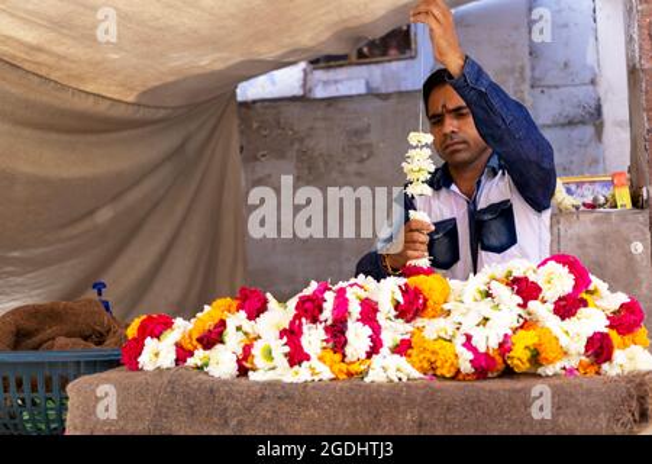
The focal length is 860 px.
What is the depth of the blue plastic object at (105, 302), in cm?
427.7
